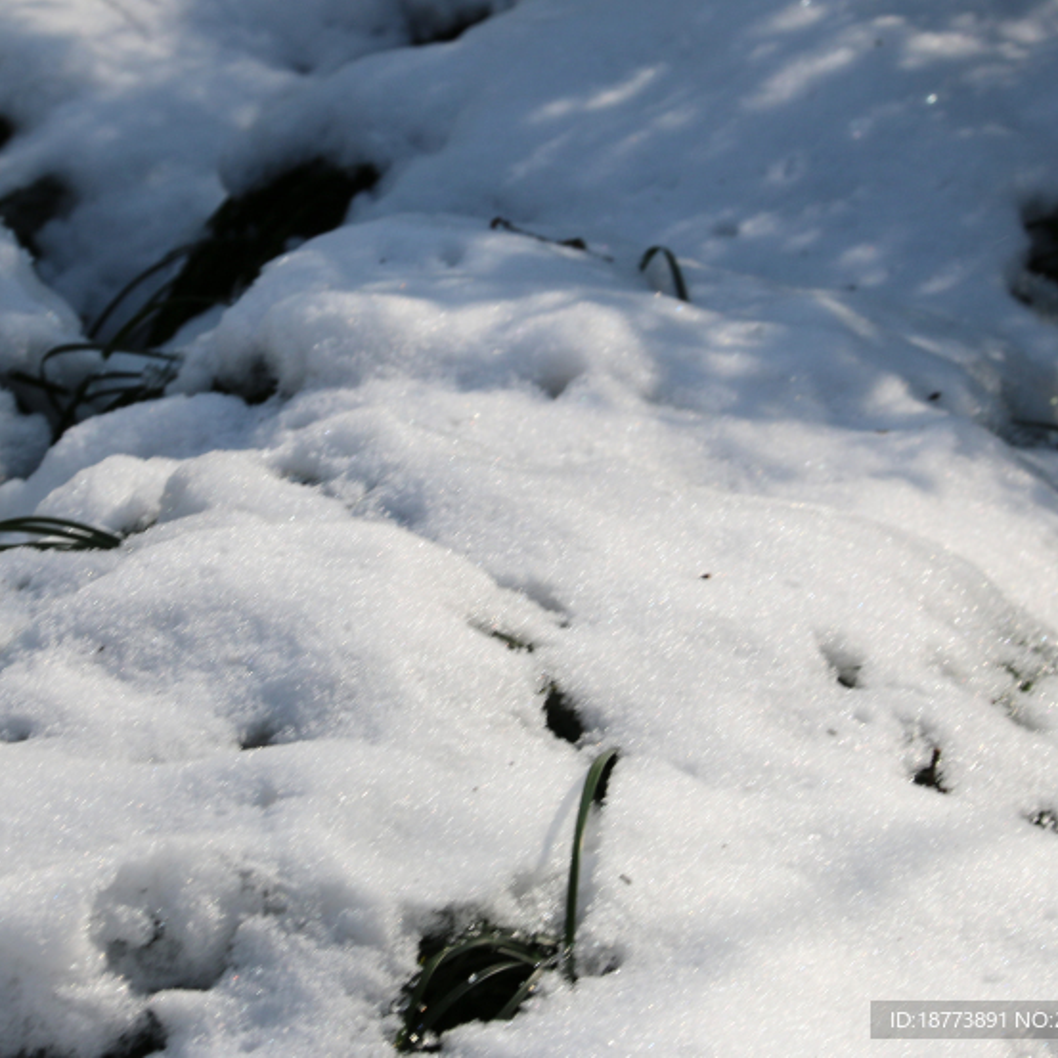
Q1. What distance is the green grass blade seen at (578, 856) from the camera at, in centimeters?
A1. About 56.2cm.

